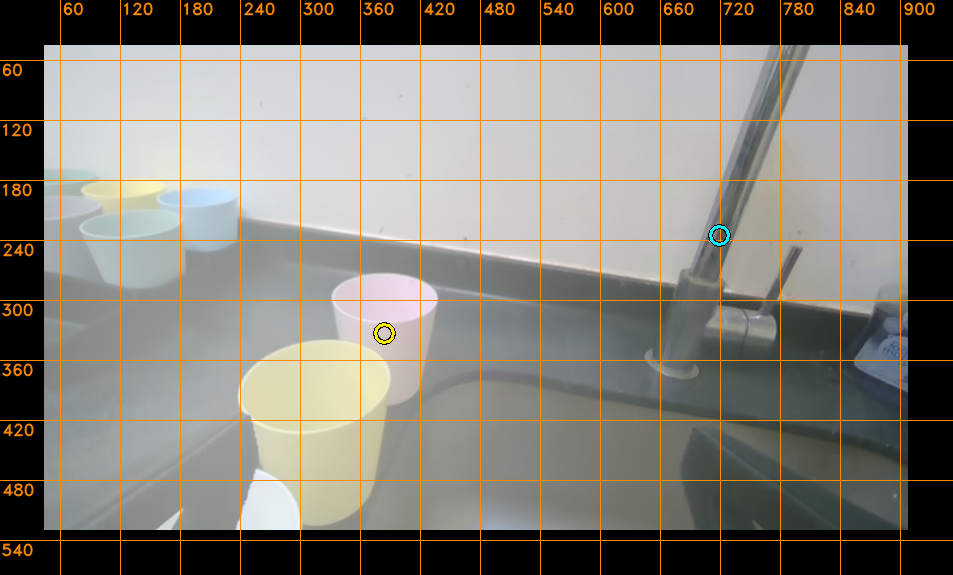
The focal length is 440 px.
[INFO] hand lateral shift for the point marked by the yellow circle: left: 63 mm
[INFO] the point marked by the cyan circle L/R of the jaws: right
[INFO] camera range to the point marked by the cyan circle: 360 mm
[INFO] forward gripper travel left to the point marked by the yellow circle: 174 mm
